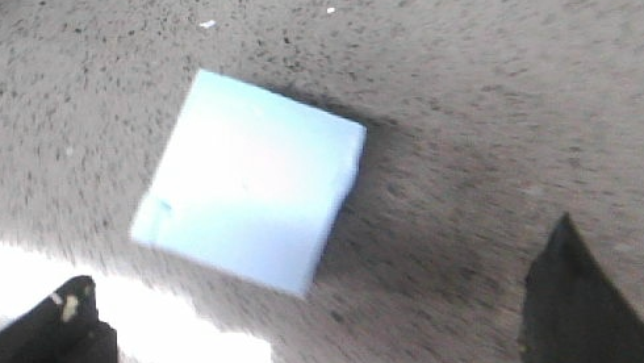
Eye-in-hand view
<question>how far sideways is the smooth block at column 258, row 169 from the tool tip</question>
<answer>I'd say 0.018 meters to the left.</answer>
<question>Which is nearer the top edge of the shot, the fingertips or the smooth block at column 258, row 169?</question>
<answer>The smooth block at column 258, row 169 is closer to the top edge than the fingertips.</answer>
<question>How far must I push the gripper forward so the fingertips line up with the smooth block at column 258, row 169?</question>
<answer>0.094 meters more.</answer>
